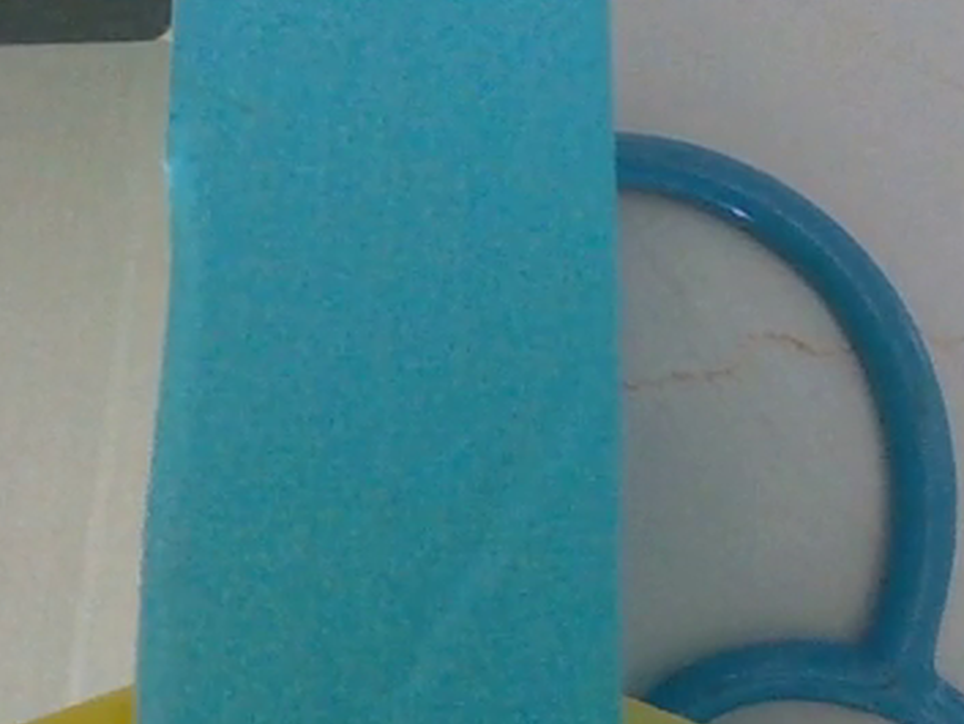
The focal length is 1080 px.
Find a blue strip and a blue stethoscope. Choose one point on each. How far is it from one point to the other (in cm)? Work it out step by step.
Blue strip: pixel (380, 651), depth: about 5.5 cm
Blue stethoscope: pixel (877, 673), depth: about 15.9 cm
Gap in the image plane: about 8.4 cm
Depth gap = 15.9 - 5.5 = 10.4 cm
Straight-line distance = sqrt(gap in the image plane^2 + depth gap^2) = sqrt(8.4^2 + 10.4^2) = 13.4 cm
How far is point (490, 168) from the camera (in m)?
0.059
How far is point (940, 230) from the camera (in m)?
0.169
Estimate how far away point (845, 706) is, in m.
0.162
